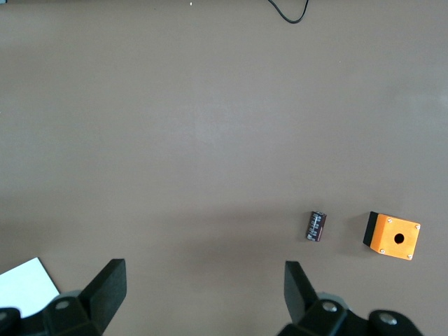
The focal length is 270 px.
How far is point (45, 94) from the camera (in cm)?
60.0
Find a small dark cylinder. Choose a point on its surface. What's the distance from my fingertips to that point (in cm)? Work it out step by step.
Where the fingertips would meet: pixel (207, 267), depth ≈ 16.4 cm
Small dark cylinder: pixel (316, 226), depth ≈ 58.4 cm
Forward = object depth - fingertip depth = 58.4 - 16.4 = 42.0 cm
Right of the fingertips ≈ 20.7 cm
Down from the fingertips ≈ 6.4 cm
Straight-line distance = √(forward² + right² + down²) = √(42.0² + 20.7² + 6.4²) = 47.3 cm
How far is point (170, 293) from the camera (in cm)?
62.0
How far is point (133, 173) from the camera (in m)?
0.607
